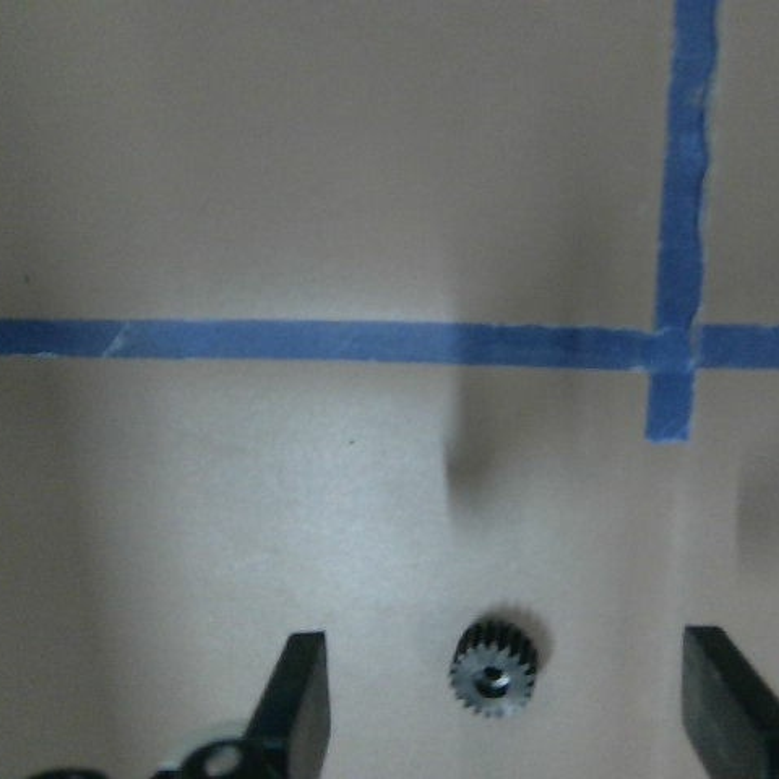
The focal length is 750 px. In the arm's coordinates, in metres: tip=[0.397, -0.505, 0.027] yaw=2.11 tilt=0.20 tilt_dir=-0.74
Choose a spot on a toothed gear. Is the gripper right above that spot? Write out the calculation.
Toothed gear: at (495, 656)
Spot straight below the gripper: (517, 593)
Offset right in the picture ≈ -0.006 m
Offset up in the picture ≈ -0.015 m
Picture right, in the arm's axes = (cos(yaw), sin(yaw)) = (cos(2.11), sin(2.11)) = (-0.513, 0.858)
Picture up, in the arm's axes = (-sin(yaw), cos(yaw)) = (-0.858, -0.513)
Move = offset right * picture right + offset up * picture up = -0.006 * (-0.513, 0.858) + (-0.015) * (-0.858, -0.513) = (0.016, 0.003) m
Goal = tip + move = (0.397, -0.505) + (0.016, 0.003) = (0.413, -0.502) m
Length of the move = sqrt(0.016^2 + 0.003^2) = 0.016 m
Lined up (within 0.02 m)? 0.016 < 0.02, so yes
